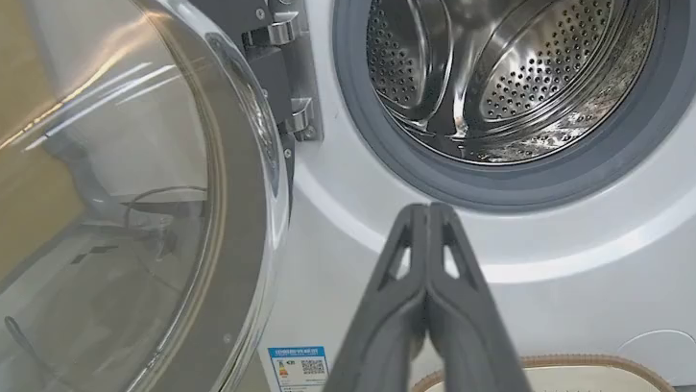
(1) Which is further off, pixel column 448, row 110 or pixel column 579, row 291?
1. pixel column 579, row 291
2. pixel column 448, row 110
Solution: 2
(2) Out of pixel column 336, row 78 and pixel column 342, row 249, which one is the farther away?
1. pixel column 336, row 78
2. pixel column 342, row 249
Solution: 2
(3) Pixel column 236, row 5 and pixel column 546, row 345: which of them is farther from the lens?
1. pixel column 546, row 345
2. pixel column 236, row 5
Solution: 1
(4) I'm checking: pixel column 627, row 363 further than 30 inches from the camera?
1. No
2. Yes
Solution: 1
